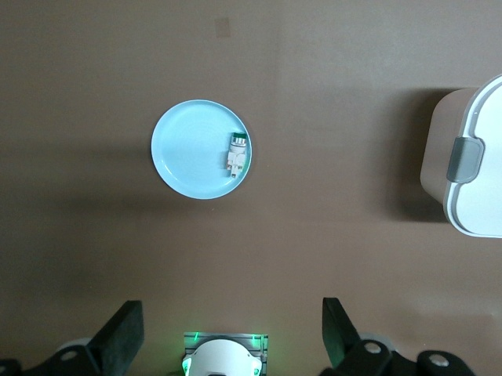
From fingertips to the light blue plate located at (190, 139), what's the distance, in centimeters?
Answer: 44.5
